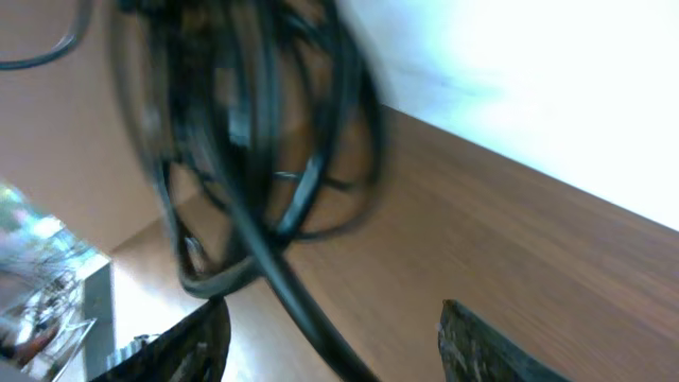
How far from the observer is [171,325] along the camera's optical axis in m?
0.642

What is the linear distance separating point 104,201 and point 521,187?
2.939ft

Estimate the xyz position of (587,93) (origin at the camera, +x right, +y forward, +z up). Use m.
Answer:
(0.340, 0.462, 0.130)

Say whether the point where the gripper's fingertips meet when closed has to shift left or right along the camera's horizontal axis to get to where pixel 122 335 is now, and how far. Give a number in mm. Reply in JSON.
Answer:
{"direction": "left", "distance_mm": 416}

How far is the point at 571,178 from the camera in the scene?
0.568 m

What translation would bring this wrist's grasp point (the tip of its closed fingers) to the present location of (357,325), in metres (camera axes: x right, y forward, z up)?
(0.032, 0.430, -0.171)

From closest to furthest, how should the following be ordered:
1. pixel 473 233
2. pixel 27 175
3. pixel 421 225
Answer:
pixel 473 233, pixel 421 225, pixel 27 175

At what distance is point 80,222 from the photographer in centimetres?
78.9

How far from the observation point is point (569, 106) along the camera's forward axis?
0.495 m

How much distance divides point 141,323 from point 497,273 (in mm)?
657

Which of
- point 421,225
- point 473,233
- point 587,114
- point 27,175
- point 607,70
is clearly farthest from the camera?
point 27,175

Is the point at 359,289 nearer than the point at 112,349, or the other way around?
the point at 359,289

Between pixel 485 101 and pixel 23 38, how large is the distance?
824mm

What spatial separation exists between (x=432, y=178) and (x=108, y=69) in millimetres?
693

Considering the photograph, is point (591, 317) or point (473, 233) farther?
point (473, 233)

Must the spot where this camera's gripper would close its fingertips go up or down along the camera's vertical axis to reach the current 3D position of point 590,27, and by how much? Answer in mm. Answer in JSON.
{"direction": "up", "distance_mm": 231}

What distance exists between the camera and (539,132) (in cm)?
56.8

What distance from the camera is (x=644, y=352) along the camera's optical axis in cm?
38.8

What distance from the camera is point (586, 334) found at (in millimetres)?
418

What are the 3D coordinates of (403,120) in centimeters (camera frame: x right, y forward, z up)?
(16.9, 86.6, 17.5)

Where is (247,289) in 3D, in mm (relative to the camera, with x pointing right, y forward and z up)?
(-166, 645, -186)

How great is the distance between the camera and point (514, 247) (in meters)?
0.529

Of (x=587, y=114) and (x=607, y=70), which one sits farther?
(x=587, y=114)

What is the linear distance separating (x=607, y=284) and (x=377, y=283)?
31.3 cm

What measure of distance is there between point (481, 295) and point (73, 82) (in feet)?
2.707

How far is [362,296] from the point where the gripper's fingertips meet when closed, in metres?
0.482

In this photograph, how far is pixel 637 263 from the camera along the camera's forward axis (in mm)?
456
